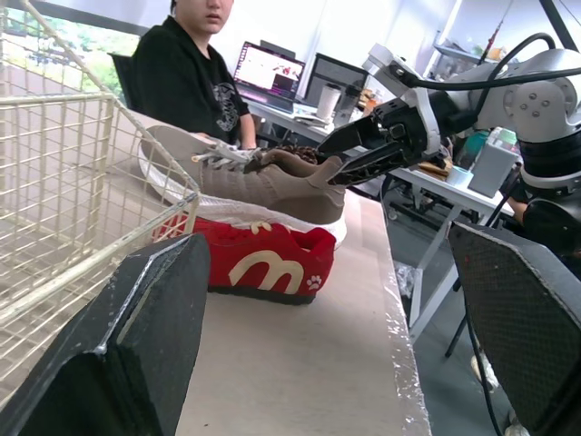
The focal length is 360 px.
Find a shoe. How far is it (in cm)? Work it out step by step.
Location: (263, 261)
Opposite edges: (258, 298), (265, 223)
Size in the image = sqrt((265 - 258)^2 + (298 - 223)^2) = 75 px
True size ≈ 6.5 cm
Distance from the camera = focal length * true size / size in the image = 360 * 6.5 / 75 = 31.2 cm
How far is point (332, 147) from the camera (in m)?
0.41
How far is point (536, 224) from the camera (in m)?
0.34
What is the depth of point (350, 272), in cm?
39.4
